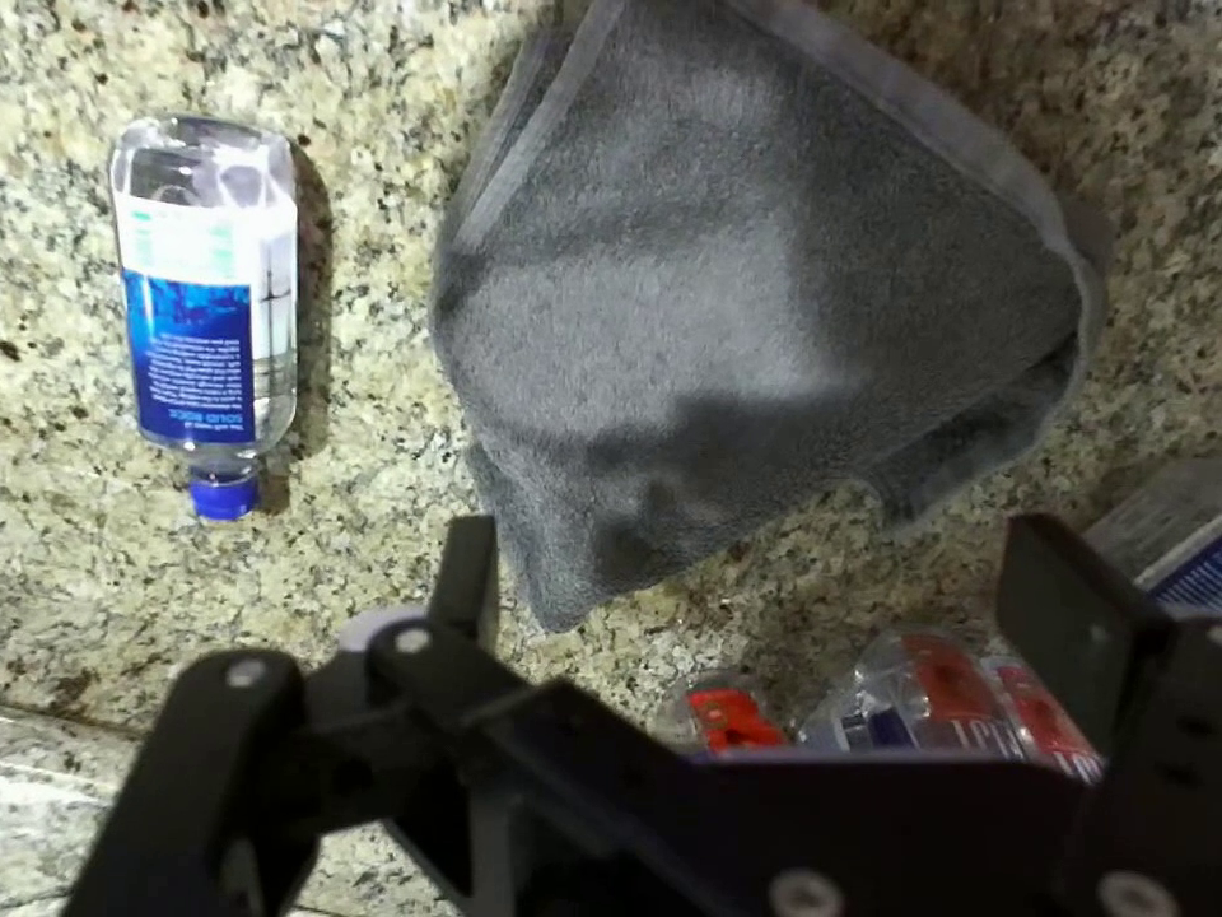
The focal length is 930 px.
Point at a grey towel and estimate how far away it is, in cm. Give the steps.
Pixel: (728, 293)
Edges: (436, 352), (1036, 172)
Size in pixels = sqrt((1036 - 436)**2 + (352 - 172)**2) = 626 px
True size ~ 25.1 cm
Distance = focal length * true size / size in pixels = 930 * 25.1 / 626 = 37.3 cm
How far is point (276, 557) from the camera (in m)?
0.515
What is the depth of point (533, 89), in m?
0.366
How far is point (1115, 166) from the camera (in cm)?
40.8
